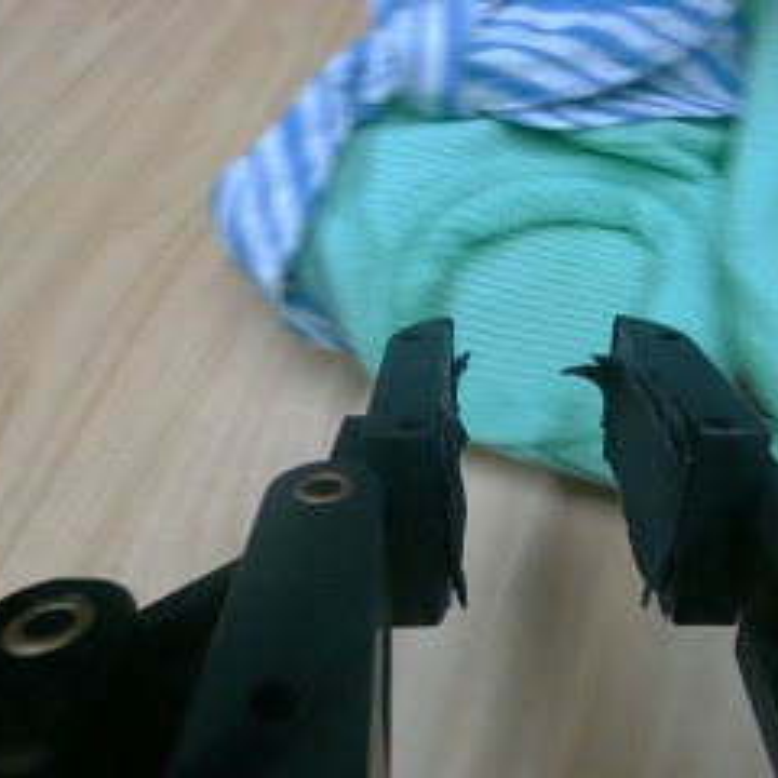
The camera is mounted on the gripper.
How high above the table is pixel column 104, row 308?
0.0 centimeters
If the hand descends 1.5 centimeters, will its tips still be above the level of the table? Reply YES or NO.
YES
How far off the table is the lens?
13.1 centimeters
